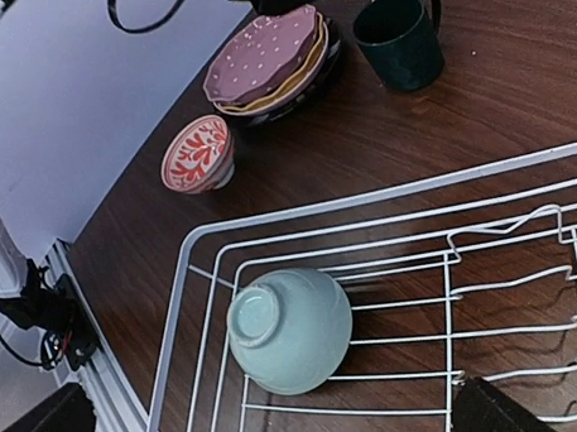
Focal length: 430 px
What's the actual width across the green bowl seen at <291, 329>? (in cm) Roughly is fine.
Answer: 10 centimeters
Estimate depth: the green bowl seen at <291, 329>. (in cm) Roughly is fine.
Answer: 32 centimeters
